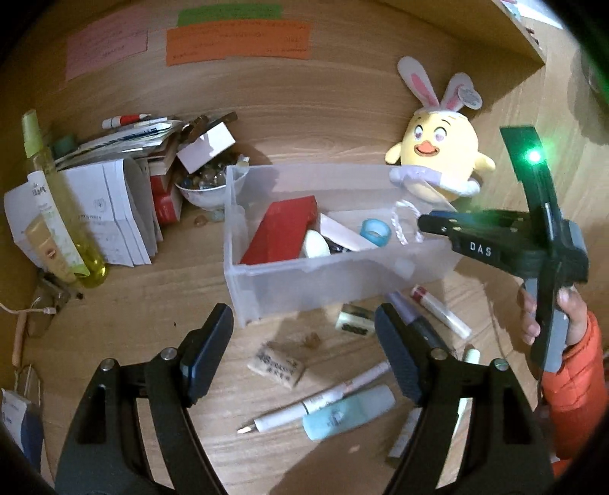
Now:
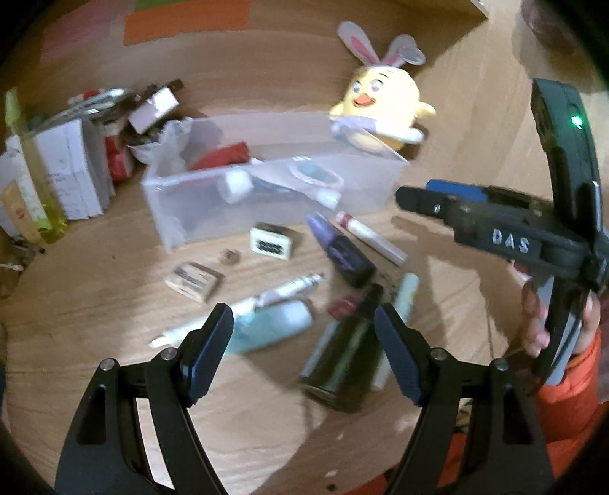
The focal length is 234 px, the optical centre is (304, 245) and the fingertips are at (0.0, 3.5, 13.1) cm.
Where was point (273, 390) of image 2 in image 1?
[363, 467]
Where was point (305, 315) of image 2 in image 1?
[390, 398]
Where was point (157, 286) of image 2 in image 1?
[235, 366]
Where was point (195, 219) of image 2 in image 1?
[271, 291]
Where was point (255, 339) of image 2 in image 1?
[346, 423]
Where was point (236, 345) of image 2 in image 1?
[329, 429]
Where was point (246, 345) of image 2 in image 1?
[338, 429]
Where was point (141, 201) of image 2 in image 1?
[197, 254]
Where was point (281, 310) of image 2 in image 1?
[371, 396]
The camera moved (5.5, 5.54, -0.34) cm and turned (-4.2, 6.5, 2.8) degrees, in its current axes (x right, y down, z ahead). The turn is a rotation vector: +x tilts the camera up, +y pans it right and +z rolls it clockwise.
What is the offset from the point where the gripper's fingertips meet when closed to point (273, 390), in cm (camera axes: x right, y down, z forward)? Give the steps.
Same point in image 1: (363, 467)
Lens distortion: too large to triangulate
Depth ≈ 13.2 cm
Right of the camera ≈ -2.0 cm
Down from the camera ≈ 9.6 cm
From the fingertips = (right, down, depth) − fingertips = (-2.0, 9.6, 13.2) − (0.0, 3.5, 13.1) = (-2.0, 6.1, 0.1) cm
Between the fingers? no
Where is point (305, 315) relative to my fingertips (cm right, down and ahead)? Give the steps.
Same point in image 1: (390, 398)
Lens distortion: too large to triangulate
Depth ≈ 16.3 cm
Right of the camera = (x − centre x) × depth ÷ focal length = (305 − 304) × 16.3 ÷ 234 = 0.1 cm
Down from the camera = (y − centre y) × depth ÷ focal length = (315 − 245) × 16.3 ÷ 234 = 4.9 cm
From the fingertips = (right, down, depth) − fingertips = (0.1, 4.9, 16.3) − (0.0, 3.5, 13.1) = (0.1, 1.4, 3.2) cm
Between the fingers? no
